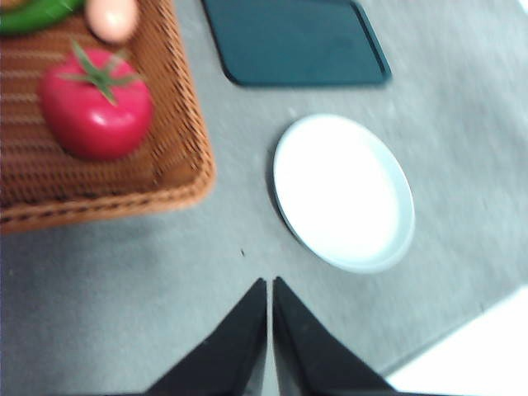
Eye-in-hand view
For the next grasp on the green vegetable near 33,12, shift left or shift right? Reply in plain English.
To line up with the green vegetable near 33,12, the gripper must shift left.
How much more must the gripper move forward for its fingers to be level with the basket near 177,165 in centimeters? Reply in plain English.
Measured along the approach axis, the fingertips are short of the basket near 177,165 by 20.2 centimeters.
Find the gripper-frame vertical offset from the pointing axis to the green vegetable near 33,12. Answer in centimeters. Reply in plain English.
For the arm to point straight at the green vegetable near 33,12, its up/down shift in the gripper frame is 10.7 centimeters up.
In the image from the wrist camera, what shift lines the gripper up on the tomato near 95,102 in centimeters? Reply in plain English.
Getting the TCP in line with the tomato near 95,102 takes 12.1 centimeters left and 4.2 centimeters up.
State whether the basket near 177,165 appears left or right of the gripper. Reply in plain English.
Relative to the gripper, the basket near 177,165 is on the left.
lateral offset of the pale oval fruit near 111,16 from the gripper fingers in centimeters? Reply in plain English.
To be in line with the pale oval fruit near 111,16, the fingertips should slide 14.3 centimeters left.
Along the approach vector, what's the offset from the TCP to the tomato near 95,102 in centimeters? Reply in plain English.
Ignoring sideways offset, the tomato near 95,102 is ahead of the fingertips along the gripper's pointing direction by 16.1 centimeters.
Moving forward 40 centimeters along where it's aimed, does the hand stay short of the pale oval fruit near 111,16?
no
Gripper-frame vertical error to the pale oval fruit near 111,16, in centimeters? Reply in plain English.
The up/down move of the end effector in its own frame that lines it up with the pale oval fruit near 111,16 is 10.5 centimeters up.
